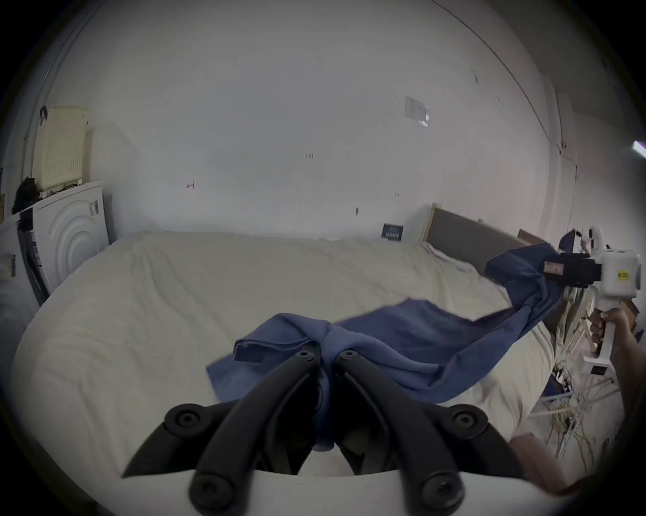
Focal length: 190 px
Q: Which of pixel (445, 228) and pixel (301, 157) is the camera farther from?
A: Depth comparison of pixel (445, 228) and pixel (301, 157): the farther is pixel (445, 228).
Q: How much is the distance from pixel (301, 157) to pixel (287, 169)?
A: In the real scene, pixel (301, 157) and pixel (287, 169) are separated by 10.3 centimeters, point to point.
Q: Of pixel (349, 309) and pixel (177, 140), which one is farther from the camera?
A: Of pixel (177, 140) and pixel (349, 309), the camera is farther from pixel (177, 140).
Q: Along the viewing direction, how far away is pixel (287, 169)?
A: From where the picture was taken, pixel (287, 169) is about 94.5 centimeters away.
